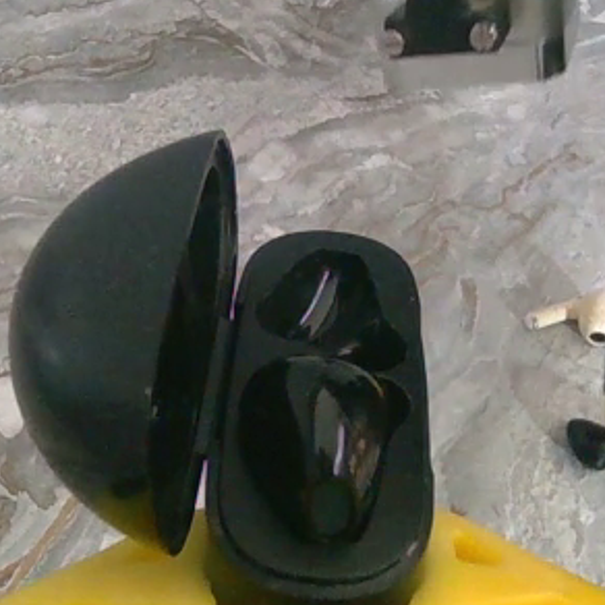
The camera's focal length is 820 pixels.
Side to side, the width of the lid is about 2.0cm.
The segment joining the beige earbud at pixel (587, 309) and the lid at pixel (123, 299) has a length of 24.5cm.
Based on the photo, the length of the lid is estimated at 3.4cm.
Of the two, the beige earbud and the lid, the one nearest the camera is the lid.
